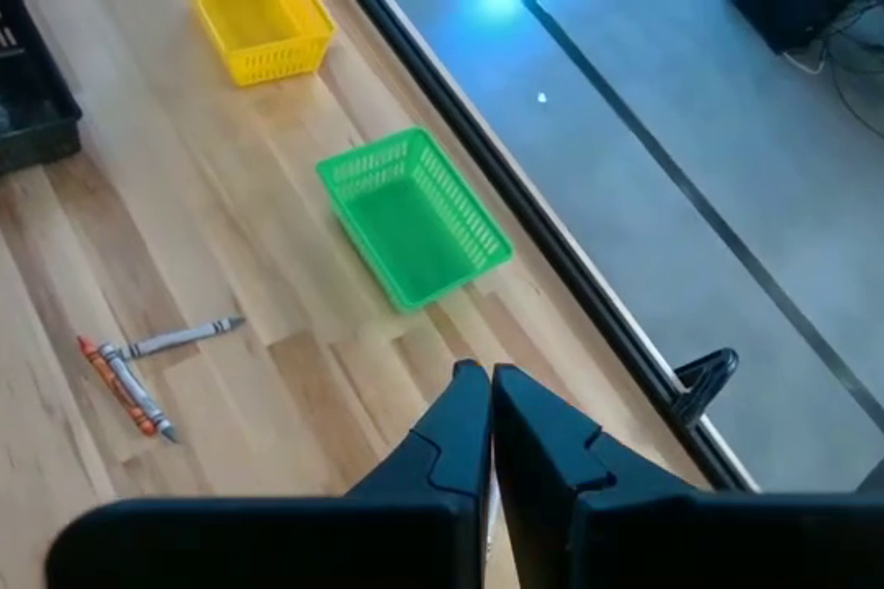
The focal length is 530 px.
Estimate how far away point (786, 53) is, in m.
2.467
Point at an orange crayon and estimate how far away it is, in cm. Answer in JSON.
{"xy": [146, 426], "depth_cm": 37.5}
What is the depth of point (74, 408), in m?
0.374
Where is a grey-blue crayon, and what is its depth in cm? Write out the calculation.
Pixel: (110, 352)
Opposite edges: (102, 344), (174, 441)
Span in pixels = sqrt((174 - 102)^2 + (441 - 344)^2) = 121 px
Real span: about 9.2 cm
Distance = focal length * real span / span in pixels = 530 * 9.2 / 121 = 40.3 cm
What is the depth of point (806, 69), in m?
2.445
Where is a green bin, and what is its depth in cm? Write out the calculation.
Pixel: (426, 234)
Opposite edges: (369, 145), (459, 285)
Span in pixels = sqrt((459 - 369)^2 + (285 - 145)^2) = 166 px
Real span: about 15.0 cm
Distance = focal length * real span / span in pixels = 530 * 15.0 / 166 = 47.9 cm
